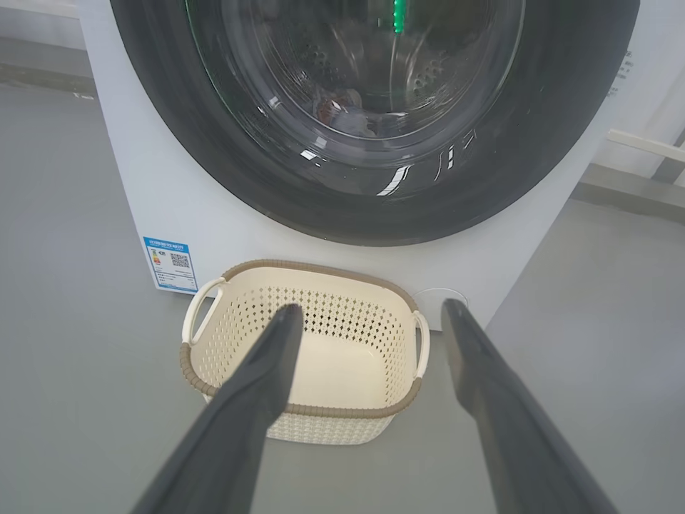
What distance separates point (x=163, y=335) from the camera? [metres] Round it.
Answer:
0.56 m
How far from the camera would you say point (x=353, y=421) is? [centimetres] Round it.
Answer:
37 cm
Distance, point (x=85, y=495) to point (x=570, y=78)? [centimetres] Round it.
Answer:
66 cm
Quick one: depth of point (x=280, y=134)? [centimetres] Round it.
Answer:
41 cm
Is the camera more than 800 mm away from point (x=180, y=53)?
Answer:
No
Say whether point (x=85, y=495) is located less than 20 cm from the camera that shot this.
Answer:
No
